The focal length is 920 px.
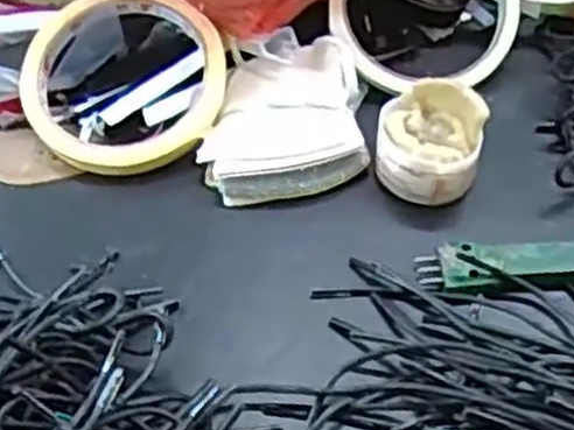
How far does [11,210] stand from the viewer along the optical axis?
40.0 cm

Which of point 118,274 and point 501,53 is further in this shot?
point 501,53

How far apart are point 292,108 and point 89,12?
0.366 ft

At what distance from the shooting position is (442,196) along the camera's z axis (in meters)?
0.39

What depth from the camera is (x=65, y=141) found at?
0.42 m

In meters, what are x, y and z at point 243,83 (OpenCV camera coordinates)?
(-0.021, -0.062, 0.436)

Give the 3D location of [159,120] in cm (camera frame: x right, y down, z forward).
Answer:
(-5.8, -4.3, 41.9)

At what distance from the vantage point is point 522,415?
31.1 cm

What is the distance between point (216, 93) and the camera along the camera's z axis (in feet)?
1.39

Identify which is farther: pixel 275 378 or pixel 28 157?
pixel 28 157

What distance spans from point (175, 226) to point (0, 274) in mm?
74

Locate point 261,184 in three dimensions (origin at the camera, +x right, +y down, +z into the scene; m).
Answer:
(-0.011, -0.013, 0.401)

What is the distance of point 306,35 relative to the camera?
0.45 m

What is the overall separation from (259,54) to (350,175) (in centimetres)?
7.8

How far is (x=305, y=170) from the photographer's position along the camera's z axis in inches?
15.88

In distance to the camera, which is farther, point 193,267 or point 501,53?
point 501,53

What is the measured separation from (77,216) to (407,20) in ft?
0.67

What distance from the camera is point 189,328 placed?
0.36 metres

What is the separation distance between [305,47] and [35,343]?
20.1 centimetres

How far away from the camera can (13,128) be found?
430 mm

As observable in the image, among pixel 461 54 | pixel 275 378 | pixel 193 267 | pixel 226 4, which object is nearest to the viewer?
pixel 275 378

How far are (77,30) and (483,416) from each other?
0.854ft

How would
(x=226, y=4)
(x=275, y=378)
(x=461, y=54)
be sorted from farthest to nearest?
1. (x=461, y=54)
2. (x=226, y=4)
3. (x=275, y=378)
